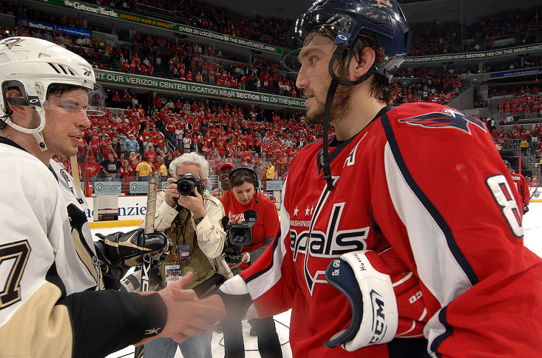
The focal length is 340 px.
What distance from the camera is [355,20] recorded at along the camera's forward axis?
1.04 meters

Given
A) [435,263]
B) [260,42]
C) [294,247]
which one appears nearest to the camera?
[435,263]

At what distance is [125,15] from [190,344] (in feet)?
59.9

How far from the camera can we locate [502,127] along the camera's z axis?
2147cm

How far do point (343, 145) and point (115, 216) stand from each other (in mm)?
7515

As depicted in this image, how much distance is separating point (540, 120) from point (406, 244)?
84.2 feet

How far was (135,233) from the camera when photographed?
1.66 meters

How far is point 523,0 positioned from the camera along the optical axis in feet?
82.6

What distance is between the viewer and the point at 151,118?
15.4 m

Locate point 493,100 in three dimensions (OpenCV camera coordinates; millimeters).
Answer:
(15540, -5463, 23625)

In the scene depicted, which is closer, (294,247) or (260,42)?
(294,247)

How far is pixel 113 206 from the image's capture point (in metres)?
7.52

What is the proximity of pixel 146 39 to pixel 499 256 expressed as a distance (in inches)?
783

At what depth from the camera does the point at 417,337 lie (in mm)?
757

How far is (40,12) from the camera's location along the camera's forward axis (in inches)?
615

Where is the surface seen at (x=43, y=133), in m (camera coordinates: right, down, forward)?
(-0.85, -0.17, 1.27)

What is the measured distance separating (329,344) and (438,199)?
1.28 feet

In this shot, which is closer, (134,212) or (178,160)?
(178,160)

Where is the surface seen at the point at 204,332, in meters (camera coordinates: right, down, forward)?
(-0.25, 0.57, 1.25)

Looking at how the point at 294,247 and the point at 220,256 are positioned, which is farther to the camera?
the point at 220,256

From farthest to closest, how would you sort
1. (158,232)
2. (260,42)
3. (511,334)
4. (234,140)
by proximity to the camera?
(260,42) > (234,140) > (158,232) > (511,334)

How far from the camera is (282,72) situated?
22.7m

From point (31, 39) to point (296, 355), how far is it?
1.49 meters
